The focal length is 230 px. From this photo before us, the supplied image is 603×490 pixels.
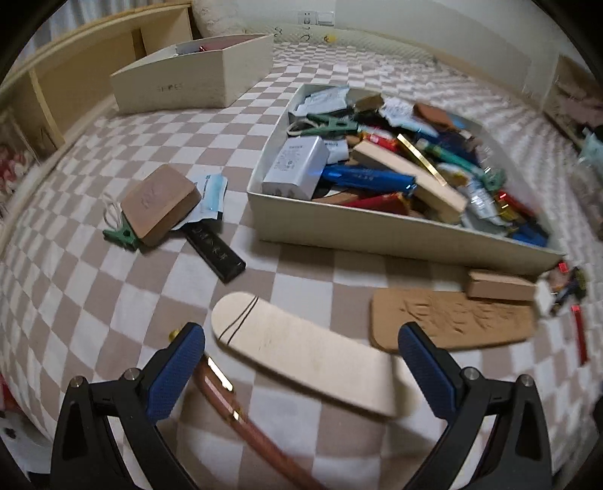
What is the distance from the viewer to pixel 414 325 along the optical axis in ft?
0.325

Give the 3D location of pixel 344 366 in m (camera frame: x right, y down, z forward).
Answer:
(0.025, 0.060, 0.116)

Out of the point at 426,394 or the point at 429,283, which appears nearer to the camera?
the point at 426,394

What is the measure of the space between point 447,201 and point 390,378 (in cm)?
12.1

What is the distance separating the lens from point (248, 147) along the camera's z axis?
0.813 ft

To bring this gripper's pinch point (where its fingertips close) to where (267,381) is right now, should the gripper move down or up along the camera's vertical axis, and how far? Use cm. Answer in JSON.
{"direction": "down", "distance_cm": 3.5}

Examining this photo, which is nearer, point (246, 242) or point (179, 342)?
point (179, 342)

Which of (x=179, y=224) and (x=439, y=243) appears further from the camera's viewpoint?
(x=179, y=224)

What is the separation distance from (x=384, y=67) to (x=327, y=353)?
0.798 metres

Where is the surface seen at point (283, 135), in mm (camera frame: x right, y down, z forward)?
(-16, -123, 208)

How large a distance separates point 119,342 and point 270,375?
0.356ft

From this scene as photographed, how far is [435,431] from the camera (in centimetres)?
9.4

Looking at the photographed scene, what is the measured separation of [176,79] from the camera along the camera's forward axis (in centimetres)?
27.5

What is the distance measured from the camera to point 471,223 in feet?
0.492

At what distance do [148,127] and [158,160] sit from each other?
14.4 centimetres

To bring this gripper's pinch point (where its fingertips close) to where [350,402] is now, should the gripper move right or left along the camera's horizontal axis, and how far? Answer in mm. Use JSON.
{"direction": "right", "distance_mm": 28}

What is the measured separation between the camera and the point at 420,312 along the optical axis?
0.135 m

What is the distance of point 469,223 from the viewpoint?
0.151 m

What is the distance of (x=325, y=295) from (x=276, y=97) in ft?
1.230

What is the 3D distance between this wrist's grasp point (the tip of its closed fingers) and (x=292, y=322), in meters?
0.005

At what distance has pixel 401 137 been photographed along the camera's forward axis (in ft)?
0.586

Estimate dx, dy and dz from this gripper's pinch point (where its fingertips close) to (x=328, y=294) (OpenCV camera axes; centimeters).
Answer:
(2.0, -1.1, 2.1)

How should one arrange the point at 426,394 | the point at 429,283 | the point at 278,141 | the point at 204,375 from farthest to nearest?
the point at 278,141 > the point at 429,283 > the point at 204,375 > the point at 426,394

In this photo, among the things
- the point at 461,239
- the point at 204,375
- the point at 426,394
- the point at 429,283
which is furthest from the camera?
the point at 429,283

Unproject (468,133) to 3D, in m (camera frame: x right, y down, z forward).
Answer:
(0.218, -0.161, 0.207)

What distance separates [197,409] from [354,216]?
0.148 m

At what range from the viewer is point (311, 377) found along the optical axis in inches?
4.36
